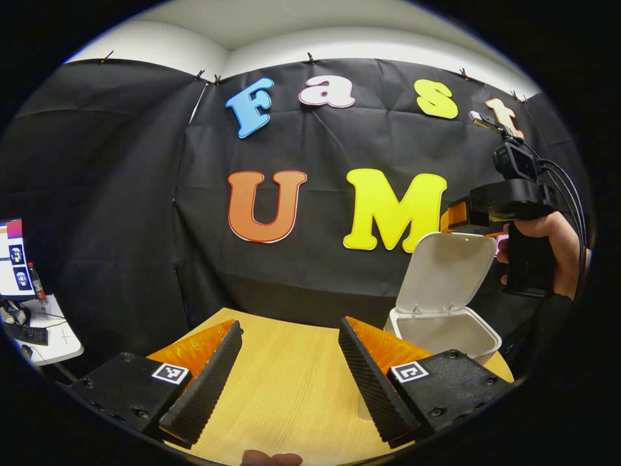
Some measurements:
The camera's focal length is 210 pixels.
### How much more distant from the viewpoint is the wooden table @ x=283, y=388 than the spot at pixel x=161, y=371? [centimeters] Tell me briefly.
by 34.0 cm

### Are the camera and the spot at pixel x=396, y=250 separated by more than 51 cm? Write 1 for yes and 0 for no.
1

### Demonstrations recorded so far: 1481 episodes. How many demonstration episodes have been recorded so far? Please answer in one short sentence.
So far, 1481 episodes have been recorded.

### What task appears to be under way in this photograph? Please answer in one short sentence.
A hand-held gripper appears to be opening or closing the lid of a white bin.

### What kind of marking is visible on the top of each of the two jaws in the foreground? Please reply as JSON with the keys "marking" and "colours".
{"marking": "square printed tag", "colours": ["black", "white"]}

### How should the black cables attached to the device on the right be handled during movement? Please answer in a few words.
Keep them clear of snags.

